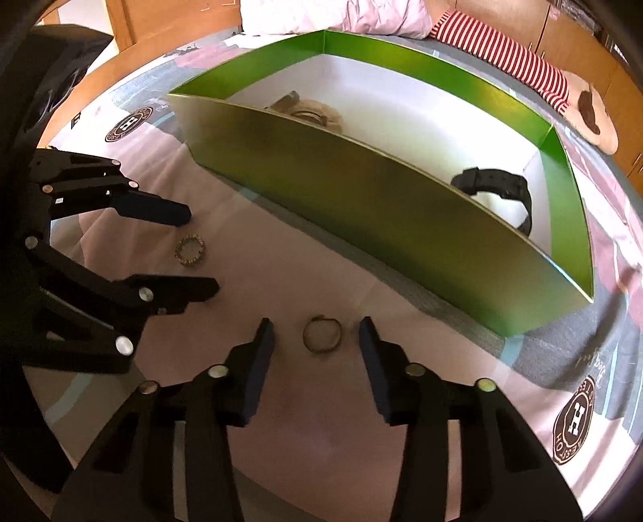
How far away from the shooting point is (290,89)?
225 millimetres

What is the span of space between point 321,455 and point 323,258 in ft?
0.36

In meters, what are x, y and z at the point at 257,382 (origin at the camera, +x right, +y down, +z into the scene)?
(-0.022, 0.045, 0.082)

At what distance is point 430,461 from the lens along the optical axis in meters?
0.04

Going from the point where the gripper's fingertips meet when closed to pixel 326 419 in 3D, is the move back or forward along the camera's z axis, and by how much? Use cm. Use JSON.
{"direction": "back", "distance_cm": 2.3}

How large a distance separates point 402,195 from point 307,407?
109 millimetres

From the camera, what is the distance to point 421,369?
0.07 metres

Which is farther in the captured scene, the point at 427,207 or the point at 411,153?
the point at 411,153

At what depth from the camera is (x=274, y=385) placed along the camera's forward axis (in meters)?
0.11

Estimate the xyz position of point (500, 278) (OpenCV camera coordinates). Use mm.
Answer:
(85, 8, 91)

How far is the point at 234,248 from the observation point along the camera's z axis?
148 mm

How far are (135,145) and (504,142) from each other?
0.41m

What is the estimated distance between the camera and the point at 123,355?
0.214 ft

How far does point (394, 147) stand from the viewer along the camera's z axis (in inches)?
7.59

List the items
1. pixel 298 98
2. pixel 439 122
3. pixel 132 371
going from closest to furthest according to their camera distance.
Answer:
1. pixel 132 371
2. pixel 298 98
3. pixel 439 122

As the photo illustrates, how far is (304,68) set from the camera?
219 millimetres

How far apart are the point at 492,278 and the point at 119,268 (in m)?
0.23

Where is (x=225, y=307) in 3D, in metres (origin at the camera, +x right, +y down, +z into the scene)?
(-0.052, 0.026, 0.131)

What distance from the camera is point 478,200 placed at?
0.17 metres

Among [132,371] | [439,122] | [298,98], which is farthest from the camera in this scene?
[439,122]

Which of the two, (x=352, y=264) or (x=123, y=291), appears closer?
(x=123, y=291)

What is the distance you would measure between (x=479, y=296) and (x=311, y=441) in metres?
0.12

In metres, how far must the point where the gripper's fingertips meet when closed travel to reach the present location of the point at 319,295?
0.02

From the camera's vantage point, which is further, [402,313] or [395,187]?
[402,313]

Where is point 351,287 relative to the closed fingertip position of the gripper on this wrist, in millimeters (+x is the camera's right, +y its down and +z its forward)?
(18, -22, 8)

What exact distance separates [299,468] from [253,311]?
3.56 inches

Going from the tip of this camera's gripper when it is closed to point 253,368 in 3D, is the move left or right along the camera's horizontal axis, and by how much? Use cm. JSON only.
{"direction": "left", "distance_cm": 2.4}
